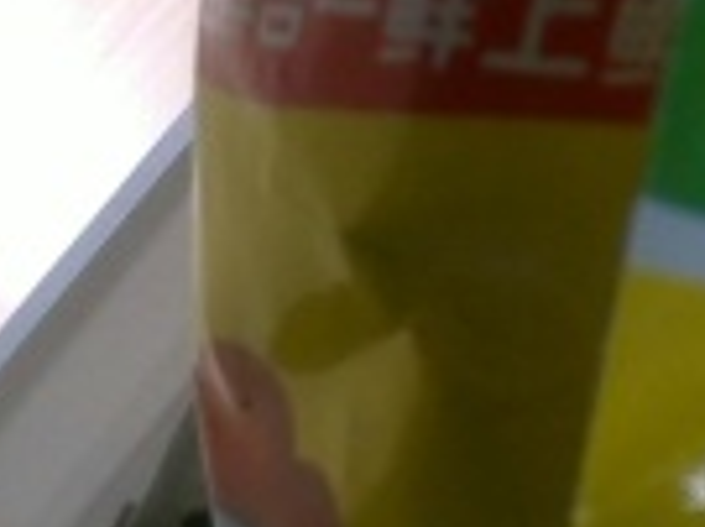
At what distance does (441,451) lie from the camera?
2.34 inches

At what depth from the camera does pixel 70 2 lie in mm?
420

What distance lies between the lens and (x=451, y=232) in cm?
5.8

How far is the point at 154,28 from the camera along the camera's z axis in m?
0.504

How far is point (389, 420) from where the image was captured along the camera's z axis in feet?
0.200
